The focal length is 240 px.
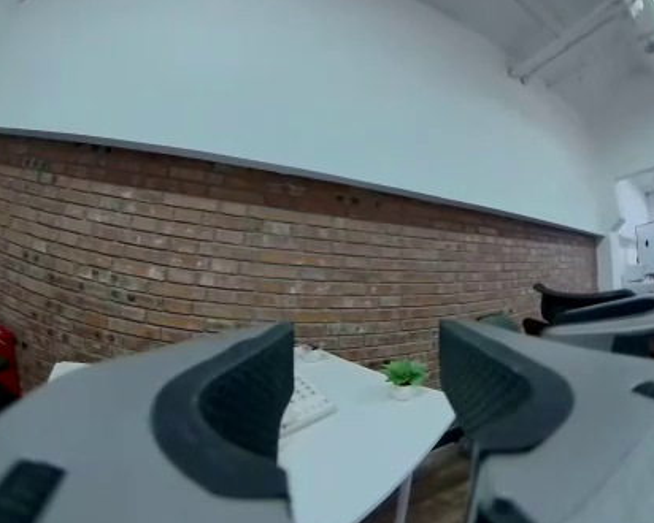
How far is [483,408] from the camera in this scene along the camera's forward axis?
6.5 cm

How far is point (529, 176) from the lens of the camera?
1267mm

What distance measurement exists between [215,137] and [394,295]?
101.9 centimetres

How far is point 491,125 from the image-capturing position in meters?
1.17

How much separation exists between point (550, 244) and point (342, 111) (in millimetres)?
1972

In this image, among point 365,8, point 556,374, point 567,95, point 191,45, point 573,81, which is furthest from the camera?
point 567,95

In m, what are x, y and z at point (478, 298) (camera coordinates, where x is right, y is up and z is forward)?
(0.877, -0.255, 1.263)

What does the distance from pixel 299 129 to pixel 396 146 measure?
450 millimetres

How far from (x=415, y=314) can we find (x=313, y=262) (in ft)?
1.86

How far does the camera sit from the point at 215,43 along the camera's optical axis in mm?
758

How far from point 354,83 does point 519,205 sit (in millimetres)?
1277

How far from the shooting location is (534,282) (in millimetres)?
1423

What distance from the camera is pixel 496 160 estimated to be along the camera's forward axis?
3.819ft

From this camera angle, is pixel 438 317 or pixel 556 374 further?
pixel 438 317

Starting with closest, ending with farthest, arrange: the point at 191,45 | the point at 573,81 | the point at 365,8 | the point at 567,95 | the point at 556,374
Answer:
the point at 556,374 < the point at 191,45 < the point at 365,8 < the point at 573,81 < the point at 567,95

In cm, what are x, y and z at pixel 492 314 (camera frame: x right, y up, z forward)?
(99.9, -37.3, 128.8)

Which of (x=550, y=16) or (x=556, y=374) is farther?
(x=550, y=16)

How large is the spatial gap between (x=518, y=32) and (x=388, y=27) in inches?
56.57

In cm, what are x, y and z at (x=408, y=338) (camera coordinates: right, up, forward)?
(38.7, -38.9, 113.8)

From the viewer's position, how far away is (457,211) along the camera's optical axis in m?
1.23

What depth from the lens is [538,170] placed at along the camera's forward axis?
131.0 cm

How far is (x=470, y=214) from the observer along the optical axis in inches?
49.38

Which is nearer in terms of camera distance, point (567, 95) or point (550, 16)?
point (550, 16)
